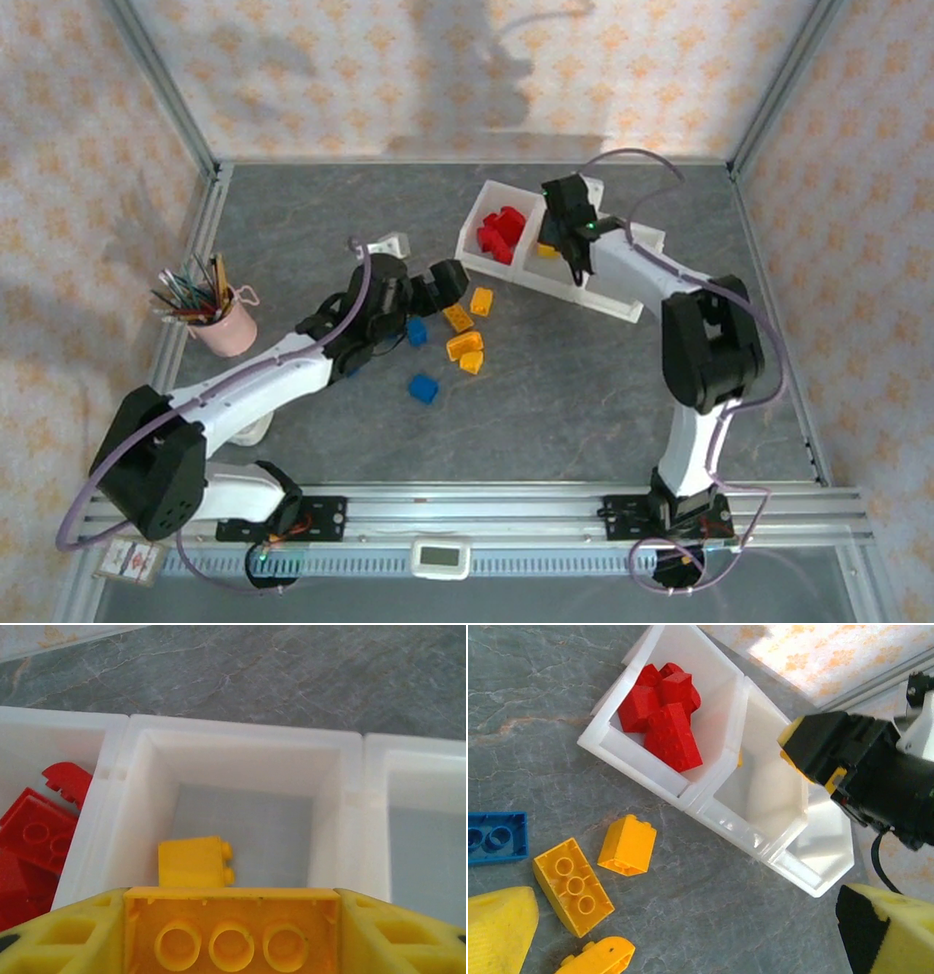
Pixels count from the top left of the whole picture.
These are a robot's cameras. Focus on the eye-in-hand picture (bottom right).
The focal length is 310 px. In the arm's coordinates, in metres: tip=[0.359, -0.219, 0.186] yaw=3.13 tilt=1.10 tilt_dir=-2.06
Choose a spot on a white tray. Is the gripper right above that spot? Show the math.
White tray: at (635, 761)
Going straight down, the gripper lands at: (521, 920)
Error right in the image ≈ 0.056 m
Error up in the image ≈ 0.131 m
Image right, in the arm's axes = (cos(yaw), sin(yaw)) = (cos(3.13), sin(3.13)) = (-1.000, 0.012)
Image up, in the arm's axes = (-sin(yaw), cos(yaw)) = (-0.012, -1.000)
Move = error right × image right + error up × image up = 0.056 × (-1.000, 0.012) + 0.131 × (-0.012, -1.000) = (-0.058, -0.130) m
Goal = tip + move = (0.359, -0.219) + (-0.058, -0.130) = (0.301, -0.349) m
Distance to move = √((-0.058)² + (-0.130)²) = 0.142 m
Lined up (within 0.02 m)? 0.142 ≥ 0.02, so no
